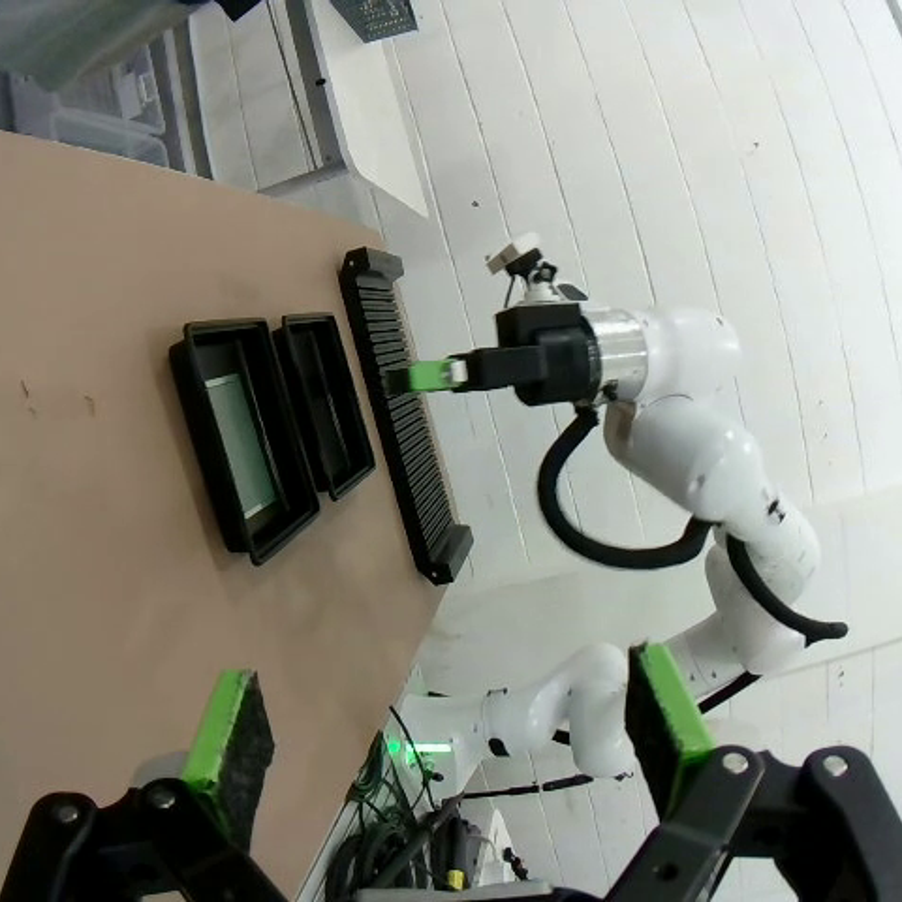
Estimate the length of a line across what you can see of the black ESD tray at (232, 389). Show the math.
Actual span ≈ 19.1 cm
Edges: (211, 321), (279, 550)
Span in the image = √((279 - 211)² + (550 - 321)²) = 239 px
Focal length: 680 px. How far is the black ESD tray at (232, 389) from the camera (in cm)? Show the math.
Distance from the camera = focal length · actual span / span in the image = 680 · 19.1 / 239 = 54.3 cm
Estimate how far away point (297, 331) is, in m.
0.676
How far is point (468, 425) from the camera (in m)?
2.092
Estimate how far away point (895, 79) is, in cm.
167.7
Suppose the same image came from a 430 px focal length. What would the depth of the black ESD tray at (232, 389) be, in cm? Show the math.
Distance from the camera = focal length · actual span / span in the image = 430 · 19.1 / 239 = 34.4 cm
